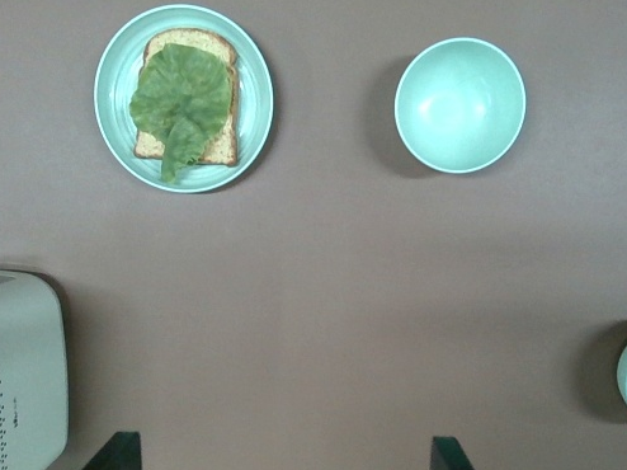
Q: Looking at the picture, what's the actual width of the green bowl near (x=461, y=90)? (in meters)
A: 0.133 m
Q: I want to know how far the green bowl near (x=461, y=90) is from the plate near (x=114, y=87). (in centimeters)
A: 38.7 cm
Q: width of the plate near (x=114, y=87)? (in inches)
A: 7.8 in
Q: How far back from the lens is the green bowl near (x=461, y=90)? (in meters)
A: 0.541 m
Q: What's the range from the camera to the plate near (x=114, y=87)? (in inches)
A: 21.6 in
